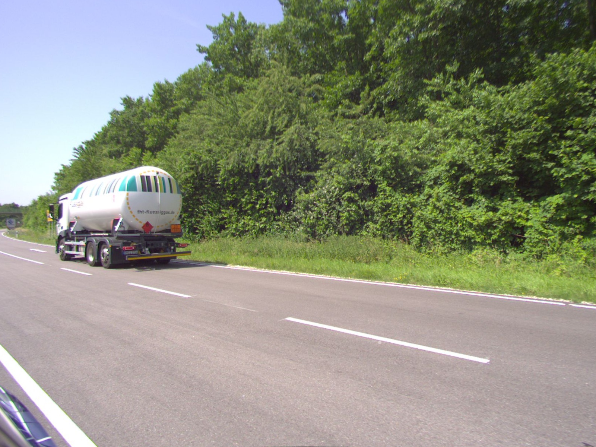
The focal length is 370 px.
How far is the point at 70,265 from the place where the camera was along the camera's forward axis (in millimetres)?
16117

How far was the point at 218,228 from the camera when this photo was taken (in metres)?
23.7

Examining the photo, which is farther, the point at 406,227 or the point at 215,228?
the point at 215,228

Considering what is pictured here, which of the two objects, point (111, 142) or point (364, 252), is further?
point (111, 142)

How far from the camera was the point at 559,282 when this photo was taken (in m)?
8.36

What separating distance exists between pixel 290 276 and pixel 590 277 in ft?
25.3

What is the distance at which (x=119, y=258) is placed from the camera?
1279 cm

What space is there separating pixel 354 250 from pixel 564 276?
6170 millimetres

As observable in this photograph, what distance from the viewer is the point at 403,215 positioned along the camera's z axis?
1446 centimetres

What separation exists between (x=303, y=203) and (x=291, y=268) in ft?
19.5

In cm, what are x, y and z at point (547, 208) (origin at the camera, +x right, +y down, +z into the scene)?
(759, -45, 1110)

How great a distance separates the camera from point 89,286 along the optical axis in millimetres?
9896

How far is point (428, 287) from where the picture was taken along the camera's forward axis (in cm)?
909

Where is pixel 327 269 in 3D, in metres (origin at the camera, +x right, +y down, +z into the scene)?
(0.94, 1.39, 11.70)

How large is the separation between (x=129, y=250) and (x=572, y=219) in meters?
13.8

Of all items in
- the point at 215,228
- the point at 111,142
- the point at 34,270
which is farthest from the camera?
the point at 111,142

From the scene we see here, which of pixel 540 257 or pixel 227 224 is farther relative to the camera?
pixel 227 224

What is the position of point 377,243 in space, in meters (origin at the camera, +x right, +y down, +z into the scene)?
(2.85, 0.68, 13.21)

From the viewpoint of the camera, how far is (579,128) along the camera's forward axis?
10.4m

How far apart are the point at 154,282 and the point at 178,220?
7.23 ft

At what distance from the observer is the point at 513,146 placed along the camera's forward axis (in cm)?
1147

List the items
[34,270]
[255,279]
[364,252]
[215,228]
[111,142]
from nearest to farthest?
[255,279] → [364,252] → [34,270] → [215,228] → [111,142]

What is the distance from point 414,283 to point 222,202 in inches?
634
